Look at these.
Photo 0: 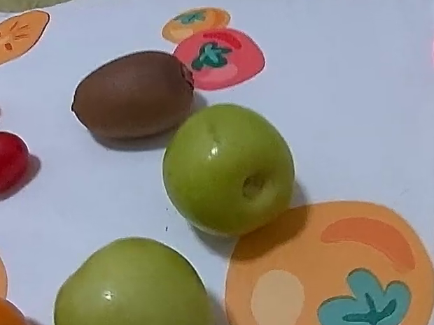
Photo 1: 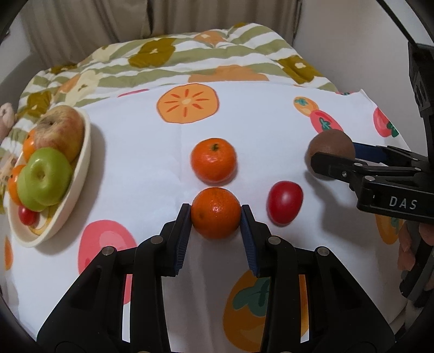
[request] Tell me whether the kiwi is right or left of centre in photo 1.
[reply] right
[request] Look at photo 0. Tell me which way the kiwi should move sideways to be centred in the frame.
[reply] right
